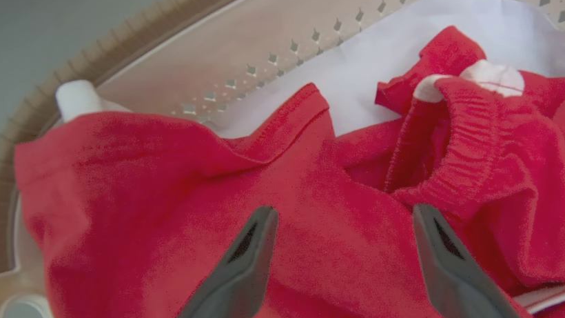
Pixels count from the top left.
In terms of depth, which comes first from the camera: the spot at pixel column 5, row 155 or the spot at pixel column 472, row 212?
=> spot at pixel column 472, row 212
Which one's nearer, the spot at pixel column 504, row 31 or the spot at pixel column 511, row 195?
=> spot at pixel column 511, row 195
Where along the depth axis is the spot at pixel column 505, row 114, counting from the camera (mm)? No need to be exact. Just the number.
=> 109
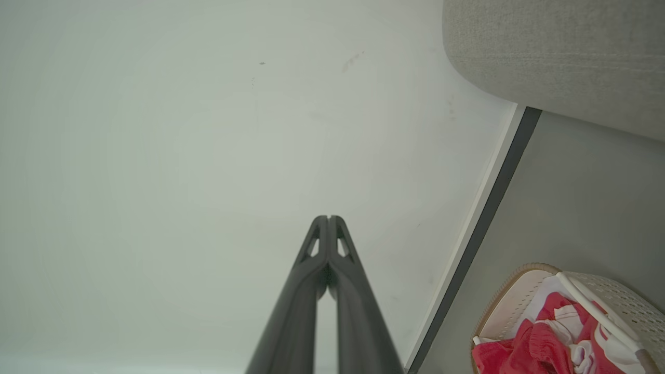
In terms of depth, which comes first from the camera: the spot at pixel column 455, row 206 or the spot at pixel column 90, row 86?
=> spot at pixel column 90, row 86
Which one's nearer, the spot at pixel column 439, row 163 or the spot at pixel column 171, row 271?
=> spot at pixel column 439, row 163
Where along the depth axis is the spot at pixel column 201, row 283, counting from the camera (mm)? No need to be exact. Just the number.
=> 715
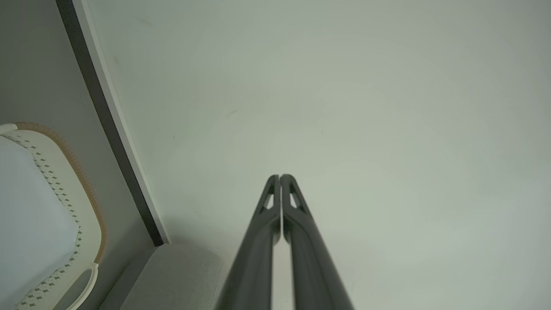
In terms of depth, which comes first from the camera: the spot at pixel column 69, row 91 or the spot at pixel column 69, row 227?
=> spot at pixel column 69, row 227
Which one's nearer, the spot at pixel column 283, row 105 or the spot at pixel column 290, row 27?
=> spot at pixel column 290, row 27
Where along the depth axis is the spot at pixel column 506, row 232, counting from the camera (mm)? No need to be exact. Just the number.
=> 732
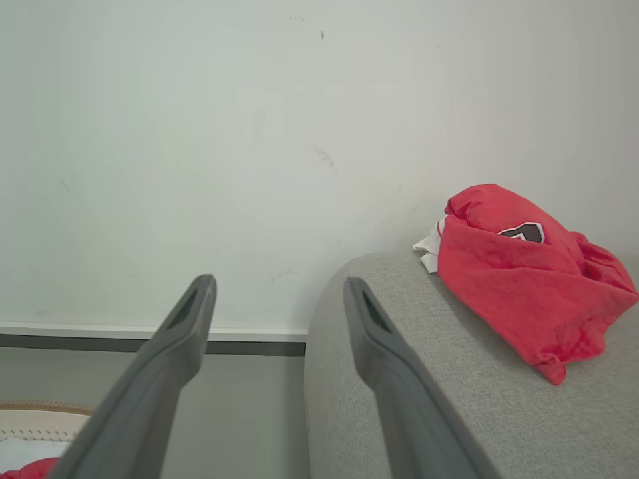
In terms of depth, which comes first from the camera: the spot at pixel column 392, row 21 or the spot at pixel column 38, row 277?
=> spot at pixel column 392, row 21
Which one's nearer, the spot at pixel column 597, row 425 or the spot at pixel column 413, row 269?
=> spot at pixel column 597, row 425
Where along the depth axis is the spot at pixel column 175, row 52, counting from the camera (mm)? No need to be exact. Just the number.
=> 437
